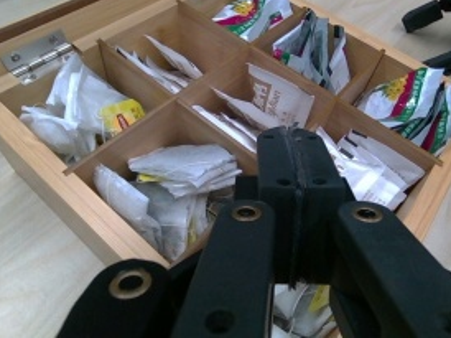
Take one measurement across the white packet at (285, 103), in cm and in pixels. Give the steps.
Physical size ~ 4.2 cm
Endpoints: (252, 85), (307, 115)
Apparent size = sqrt((307 - 252)**2 + (115 - 85)**2) = 63 px
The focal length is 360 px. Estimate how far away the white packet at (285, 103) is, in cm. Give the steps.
Distance from the camera = focal length * physical size / apparent size = 360 * 4.2 / 63 = 24.0 cm
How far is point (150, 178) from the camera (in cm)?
18.6
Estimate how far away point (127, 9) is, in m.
0.25
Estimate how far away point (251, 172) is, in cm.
19.1
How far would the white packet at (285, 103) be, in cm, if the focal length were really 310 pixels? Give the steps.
Distance from the camera = focal length * physical size / apparent size = 310 * 4.2 / 63 = 20.7 cm
